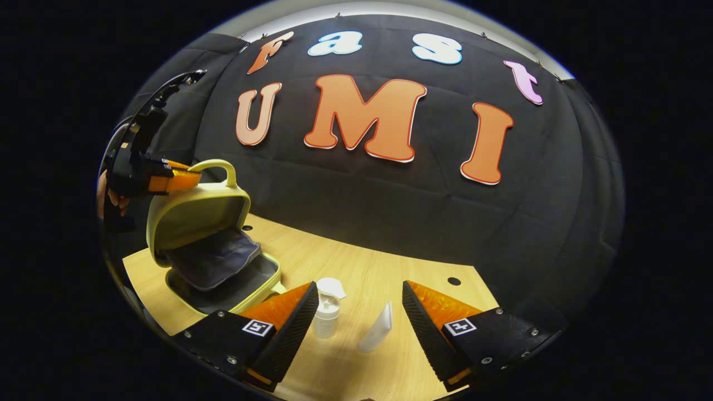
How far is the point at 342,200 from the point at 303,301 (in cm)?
49.9

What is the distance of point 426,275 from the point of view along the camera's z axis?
0.501 metres

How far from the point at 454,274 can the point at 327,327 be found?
48.4 centimetres

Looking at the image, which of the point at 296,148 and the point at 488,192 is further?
the point at 296,148

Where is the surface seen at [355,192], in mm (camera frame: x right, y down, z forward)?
(-9, -48, 572)

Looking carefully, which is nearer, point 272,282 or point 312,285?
point 312,285

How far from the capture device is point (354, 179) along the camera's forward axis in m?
0.556

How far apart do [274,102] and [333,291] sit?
727 mm

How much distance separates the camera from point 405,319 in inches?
12.41

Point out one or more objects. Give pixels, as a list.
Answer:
- lid handle [214, 163]
- suitcase [200, 223]

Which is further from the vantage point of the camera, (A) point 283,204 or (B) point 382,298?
(A) point 283,204

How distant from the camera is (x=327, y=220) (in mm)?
641

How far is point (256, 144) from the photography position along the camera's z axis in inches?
23.85

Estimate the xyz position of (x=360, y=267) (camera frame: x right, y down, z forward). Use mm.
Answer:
(7, 214, 517)

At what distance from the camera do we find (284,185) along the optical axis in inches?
25.07

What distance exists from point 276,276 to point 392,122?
1.753 ft

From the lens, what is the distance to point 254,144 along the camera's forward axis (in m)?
0.607

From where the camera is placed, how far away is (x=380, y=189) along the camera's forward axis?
546 mm
